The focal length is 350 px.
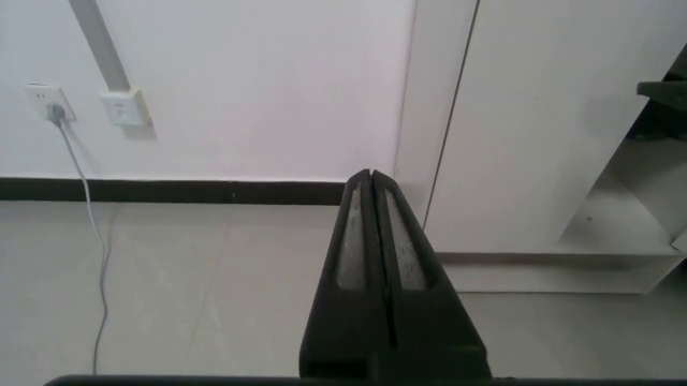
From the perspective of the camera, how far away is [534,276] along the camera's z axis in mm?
636

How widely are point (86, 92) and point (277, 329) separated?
54.0cm

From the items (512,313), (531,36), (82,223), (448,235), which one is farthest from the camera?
(82,223)

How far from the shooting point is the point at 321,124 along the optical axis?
66.6 cm

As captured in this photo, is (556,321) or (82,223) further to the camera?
(82,223)

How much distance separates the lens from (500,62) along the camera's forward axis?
34.3 centimetres

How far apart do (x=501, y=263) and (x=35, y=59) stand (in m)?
0.88

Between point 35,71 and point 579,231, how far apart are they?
0.97 meters

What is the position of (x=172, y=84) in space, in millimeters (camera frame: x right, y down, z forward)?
(-297, -197, 609)

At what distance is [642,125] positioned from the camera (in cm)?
46.5

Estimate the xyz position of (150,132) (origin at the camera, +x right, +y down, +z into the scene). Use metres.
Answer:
(-0.368, -0.123, 0.669)

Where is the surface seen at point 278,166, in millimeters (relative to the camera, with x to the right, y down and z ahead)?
(-131, -62, 727)

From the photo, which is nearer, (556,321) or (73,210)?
(556,321)

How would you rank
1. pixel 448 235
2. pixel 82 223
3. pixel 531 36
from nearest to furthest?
pixel 531 36
pixel 448 235
pixel 82 223

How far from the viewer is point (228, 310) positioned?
606mm

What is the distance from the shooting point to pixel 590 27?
0.32 meters

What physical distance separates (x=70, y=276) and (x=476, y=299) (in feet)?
2.48

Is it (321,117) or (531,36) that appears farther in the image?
(321,117)

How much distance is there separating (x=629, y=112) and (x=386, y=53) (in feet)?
1.13

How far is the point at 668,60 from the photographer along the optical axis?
34.8 centimetres

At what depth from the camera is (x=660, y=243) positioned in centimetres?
56.9

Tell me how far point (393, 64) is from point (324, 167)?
24.7 cm

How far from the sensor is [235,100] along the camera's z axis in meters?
0.63
